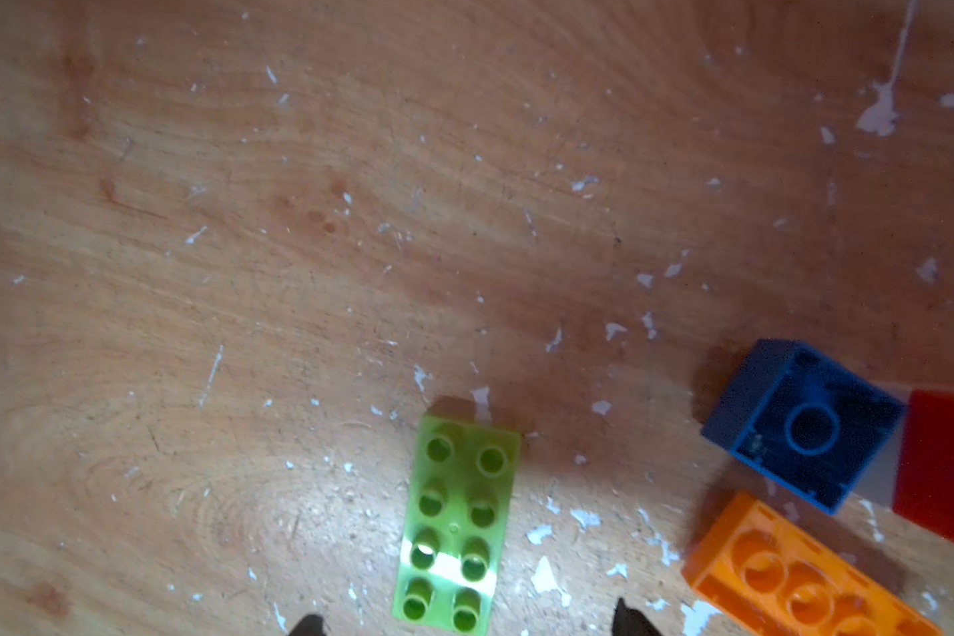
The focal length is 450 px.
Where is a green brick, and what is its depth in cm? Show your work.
Pixel: (464, 459)
Endpoints: (436, 626), (472, 424)
Apparent span = sqrt((472 - 436)^2 + (626 - 424)^2) = 205 px
Real span ≈ 6.1 cm
Distance from the camera = focal length * real span / apparent span = 450 * 6.1 / 205 = 13.4 cm
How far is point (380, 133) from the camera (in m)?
0.14
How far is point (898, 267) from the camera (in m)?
0.13
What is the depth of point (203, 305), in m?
0.15
